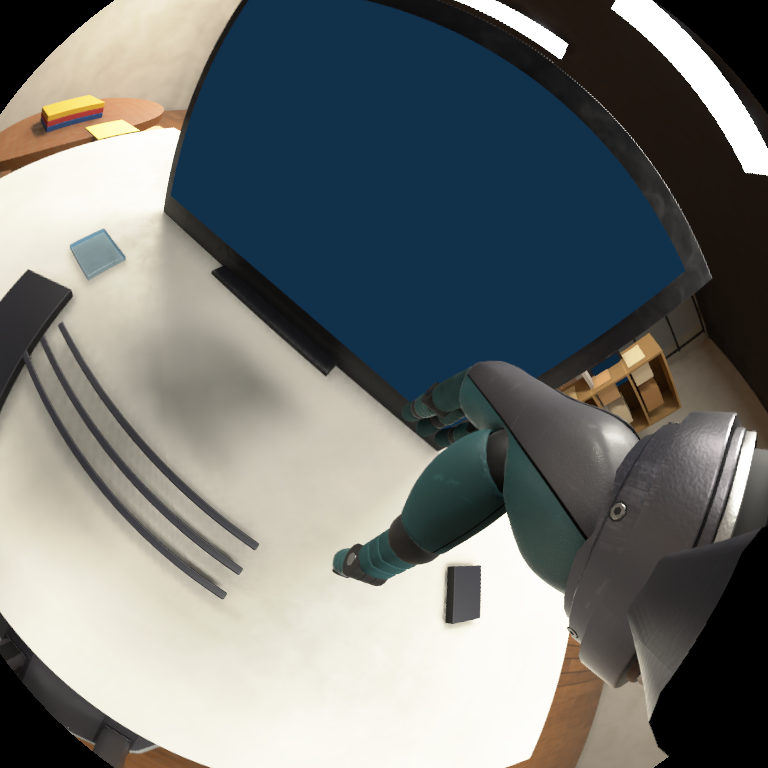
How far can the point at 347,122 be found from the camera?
21.5 centimetres

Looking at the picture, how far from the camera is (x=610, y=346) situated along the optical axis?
267mm

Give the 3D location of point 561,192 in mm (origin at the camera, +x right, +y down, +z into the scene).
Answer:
(171, -185, 190)

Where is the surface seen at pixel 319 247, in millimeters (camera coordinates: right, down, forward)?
(-83, -176, 330)

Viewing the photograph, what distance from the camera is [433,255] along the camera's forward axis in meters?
0.29

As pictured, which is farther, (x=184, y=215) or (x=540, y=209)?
(x=184, y=215)

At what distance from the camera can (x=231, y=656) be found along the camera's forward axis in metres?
0.17

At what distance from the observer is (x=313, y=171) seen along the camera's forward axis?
0.27m

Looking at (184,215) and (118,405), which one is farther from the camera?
(184,215)

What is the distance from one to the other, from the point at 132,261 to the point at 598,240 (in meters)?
0.66

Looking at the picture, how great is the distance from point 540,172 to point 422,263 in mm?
167

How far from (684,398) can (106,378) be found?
6.25m

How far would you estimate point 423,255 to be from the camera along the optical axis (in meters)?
0.29

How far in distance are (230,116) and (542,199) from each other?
42.6 cm

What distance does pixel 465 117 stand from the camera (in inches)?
7.02

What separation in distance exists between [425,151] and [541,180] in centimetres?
11.9

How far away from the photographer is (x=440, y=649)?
0.29m

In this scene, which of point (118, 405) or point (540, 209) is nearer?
point (540, 209)

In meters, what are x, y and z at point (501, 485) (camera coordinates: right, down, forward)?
(0.034, 0.029, 0.073)

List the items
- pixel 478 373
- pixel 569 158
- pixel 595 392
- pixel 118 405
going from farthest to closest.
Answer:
1. pixel 595 392
2. pixel 118 405
3. pixel 569 158
4. pixel 478 373

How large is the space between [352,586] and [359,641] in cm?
8.2

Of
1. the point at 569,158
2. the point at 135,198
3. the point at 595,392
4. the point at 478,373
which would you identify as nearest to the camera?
the point at 478,373

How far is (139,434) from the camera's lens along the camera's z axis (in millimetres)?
241
